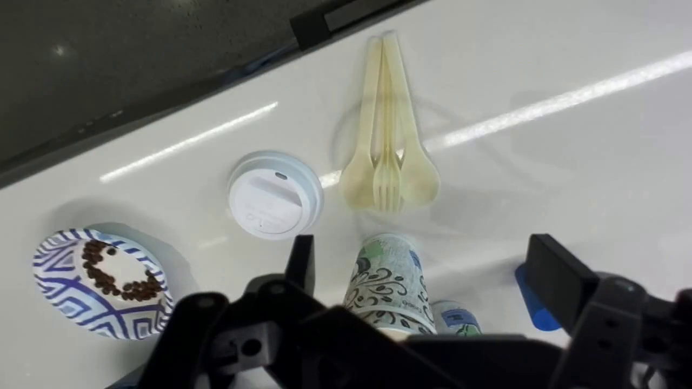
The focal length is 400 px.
The shallow white bowl at 75,292 and the point at 341,43 are 40.5cm apart.
A straight line from the point at 13,80 to the point at 558,215 would be 160.2cm long.
The point at 599,251 sits 37.5cm from the camera.
The image puts the shallow white bowl at 75,292 at a depth of 45.0cm.
Between the point at 505,83 and the point at 558,215, the one closer to the camera is the point at 505,83.
